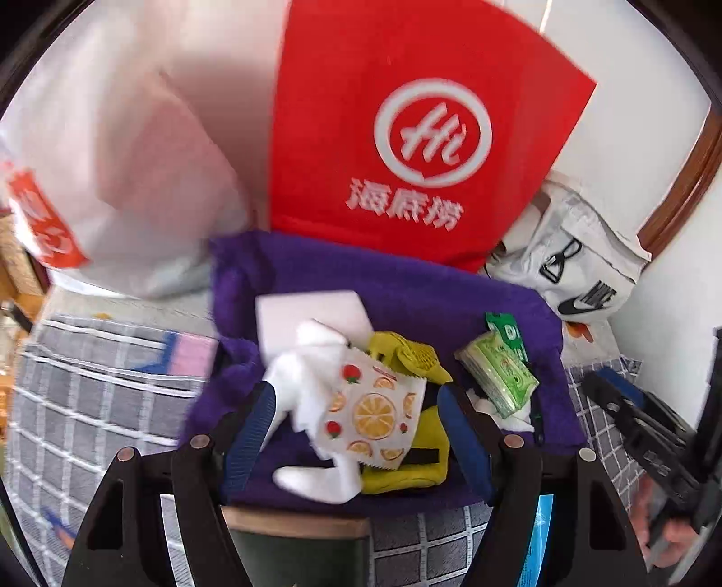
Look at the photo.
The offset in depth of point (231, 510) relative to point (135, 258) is -0.05m.
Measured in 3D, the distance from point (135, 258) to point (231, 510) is 0.17m.
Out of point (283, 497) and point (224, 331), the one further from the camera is point (224, 331).
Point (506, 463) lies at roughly 0.06m from the camera.
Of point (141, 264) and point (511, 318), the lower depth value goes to point (141, 264).
